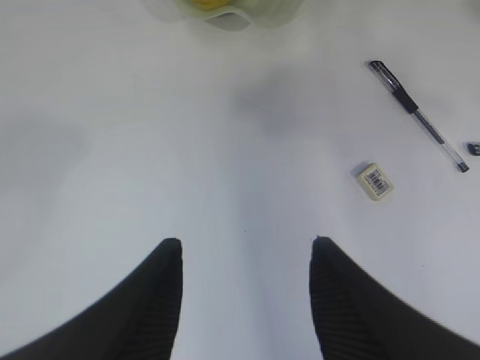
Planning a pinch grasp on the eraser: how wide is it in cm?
3.4 centimeters
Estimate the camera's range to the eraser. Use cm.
36.3 centimeters
